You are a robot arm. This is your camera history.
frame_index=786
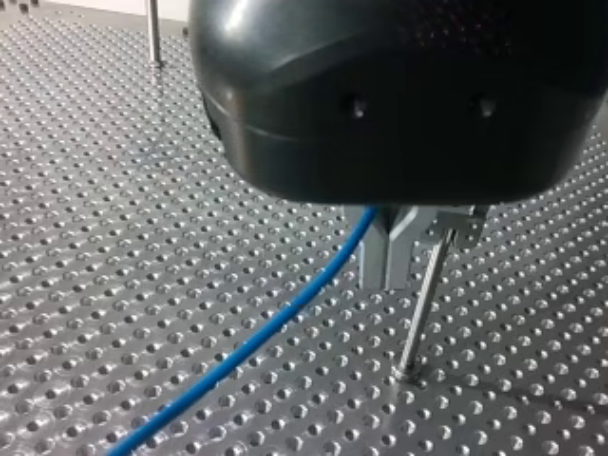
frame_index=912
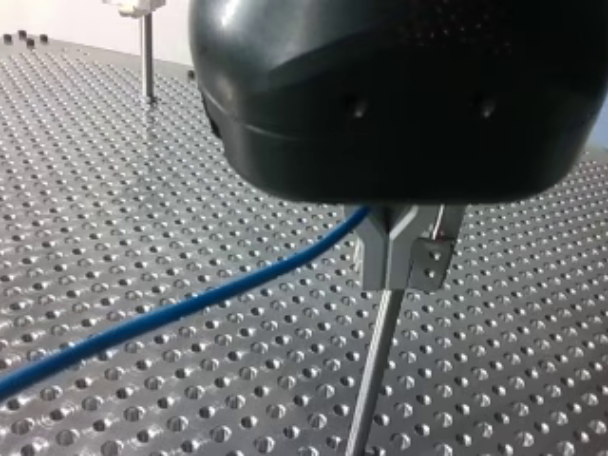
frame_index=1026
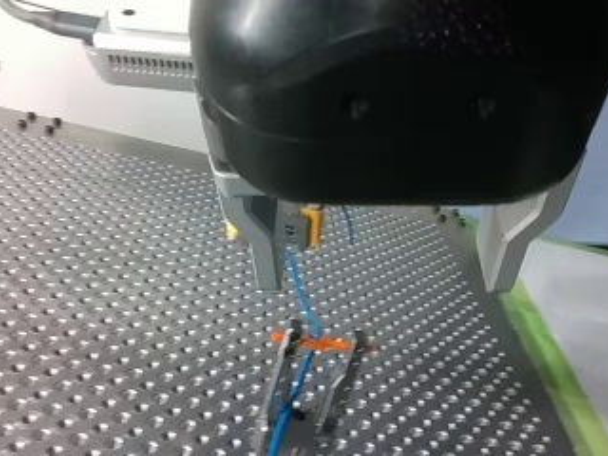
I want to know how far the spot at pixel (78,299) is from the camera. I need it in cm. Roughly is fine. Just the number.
45
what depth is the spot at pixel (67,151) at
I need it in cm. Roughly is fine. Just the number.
67
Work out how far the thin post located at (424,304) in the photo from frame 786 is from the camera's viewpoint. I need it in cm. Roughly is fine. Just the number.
31
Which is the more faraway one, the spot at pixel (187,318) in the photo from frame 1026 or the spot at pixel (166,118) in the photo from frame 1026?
spot at pixel (166,118) in the photo from frame 1026
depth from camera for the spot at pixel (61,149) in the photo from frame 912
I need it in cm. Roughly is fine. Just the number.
50
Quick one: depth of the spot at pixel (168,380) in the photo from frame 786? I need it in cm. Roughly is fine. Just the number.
33
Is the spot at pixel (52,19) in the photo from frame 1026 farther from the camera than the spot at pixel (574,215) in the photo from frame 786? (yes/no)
no
